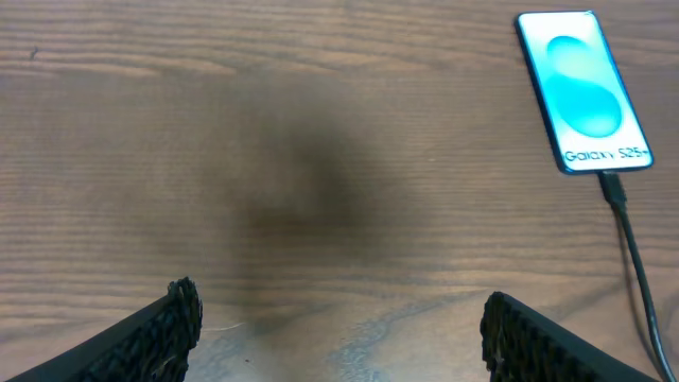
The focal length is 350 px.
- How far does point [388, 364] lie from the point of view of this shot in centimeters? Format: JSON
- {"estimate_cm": 21.8}
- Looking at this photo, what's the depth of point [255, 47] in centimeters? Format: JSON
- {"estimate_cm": 28.9}
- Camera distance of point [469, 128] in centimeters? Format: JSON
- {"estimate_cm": 27.8}
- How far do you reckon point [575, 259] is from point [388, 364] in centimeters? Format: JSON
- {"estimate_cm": 15.5}
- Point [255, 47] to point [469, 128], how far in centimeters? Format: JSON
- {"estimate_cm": 19.0}
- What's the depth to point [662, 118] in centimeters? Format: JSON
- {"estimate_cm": 29.4}
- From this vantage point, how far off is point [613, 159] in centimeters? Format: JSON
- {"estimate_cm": 26.9}
